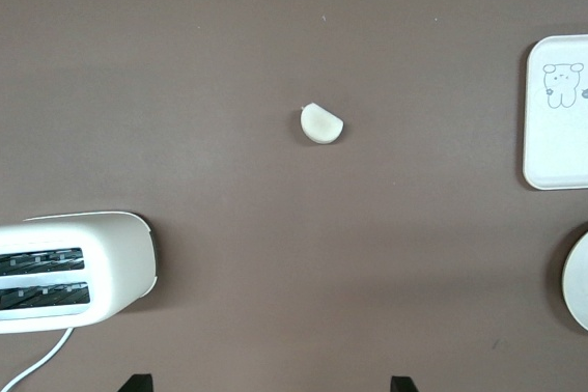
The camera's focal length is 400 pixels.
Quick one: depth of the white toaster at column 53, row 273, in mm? I'd say 485 millimetres.
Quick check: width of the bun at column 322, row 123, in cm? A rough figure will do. Roughly 4 centimetres.
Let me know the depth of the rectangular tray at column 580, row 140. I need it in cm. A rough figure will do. The depth is 61 centimetres.
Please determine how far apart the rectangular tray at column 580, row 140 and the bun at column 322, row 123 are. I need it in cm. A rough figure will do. Roughly 40 centimetres.
